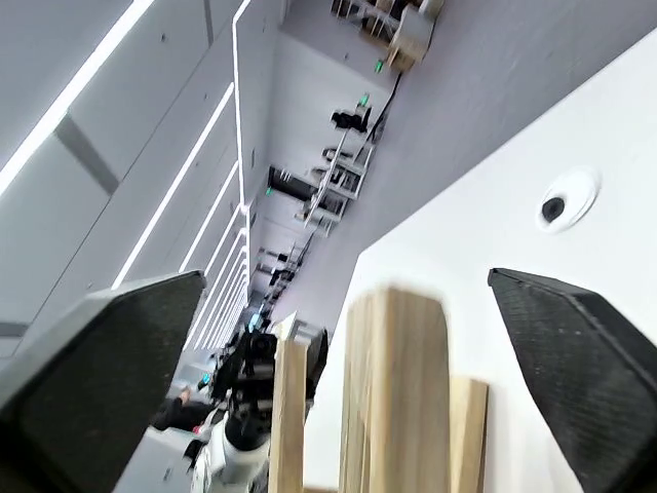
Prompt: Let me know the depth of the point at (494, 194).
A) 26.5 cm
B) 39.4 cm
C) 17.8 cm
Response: B

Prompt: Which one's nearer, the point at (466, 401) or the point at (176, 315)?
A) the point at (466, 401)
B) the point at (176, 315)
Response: B

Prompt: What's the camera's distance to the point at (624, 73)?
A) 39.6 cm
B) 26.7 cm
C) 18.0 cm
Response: B

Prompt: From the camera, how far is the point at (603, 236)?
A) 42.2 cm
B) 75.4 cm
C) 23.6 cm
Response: C

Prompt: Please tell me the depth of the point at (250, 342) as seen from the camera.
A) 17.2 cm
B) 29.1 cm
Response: B

